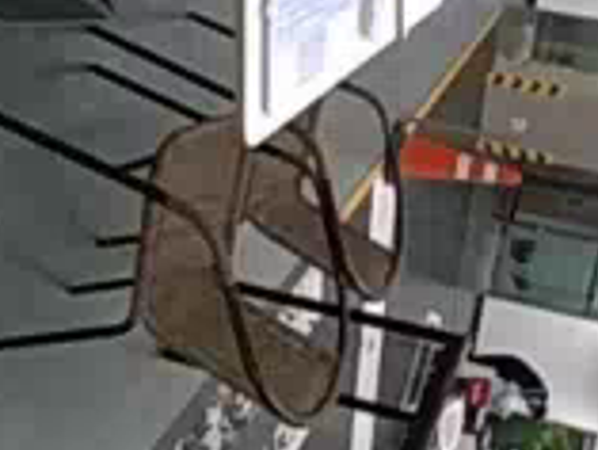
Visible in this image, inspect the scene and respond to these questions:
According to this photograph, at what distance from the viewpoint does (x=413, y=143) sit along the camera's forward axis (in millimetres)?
4974

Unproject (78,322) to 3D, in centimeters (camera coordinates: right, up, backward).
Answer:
(-55.6, -25.2, -221.0)

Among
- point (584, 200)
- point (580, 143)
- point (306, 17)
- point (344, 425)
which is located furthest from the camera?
point (584, 200)

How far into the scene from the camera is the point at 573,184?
11.188m

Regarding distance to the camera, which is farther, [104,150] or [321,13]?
[104,150]

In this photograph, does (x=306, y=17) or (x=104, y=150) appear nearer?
(x=306, y=17)

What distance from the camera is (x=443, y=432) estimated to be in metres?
2.014

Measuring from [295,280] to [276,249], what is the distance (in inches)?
12.74

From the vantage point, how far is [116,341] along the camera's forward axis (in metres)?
2.433

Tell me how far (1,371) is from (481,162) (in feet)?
11.786

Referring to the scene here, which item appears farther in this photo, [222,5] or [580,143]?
[580,143]

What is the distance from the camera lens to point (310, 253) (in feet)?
6.753

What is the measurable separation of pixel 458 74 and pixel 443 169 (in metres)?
2.353

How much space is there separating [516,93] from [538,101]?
0.790 feet

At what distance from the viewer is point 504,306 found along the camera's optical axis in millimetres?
11510

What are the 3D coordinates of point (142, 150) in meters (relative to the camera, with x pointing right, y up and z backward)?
(-0.414, 0.201, -2.338)

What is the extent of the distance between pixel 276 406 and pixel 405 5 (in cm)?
89.2

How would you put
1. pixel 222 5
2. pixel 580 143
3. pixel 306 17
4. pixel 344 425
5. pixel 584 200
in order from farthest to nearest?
1. pixel 584 200
2. pixel 580 143
3. pixel 344 425
4. pixel 222 5
5. pixel 306 17

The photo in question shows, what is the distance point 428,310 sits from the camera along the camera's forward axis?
7.997 meters

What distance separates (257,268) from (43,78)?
5.602ft

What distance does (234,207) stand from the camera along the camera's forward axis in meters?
1.938

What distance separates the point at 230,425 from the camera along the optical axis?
346.7cm

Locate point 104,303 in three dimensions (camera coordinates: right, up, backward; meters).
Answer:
(-0.512, -0.213, -2.312)
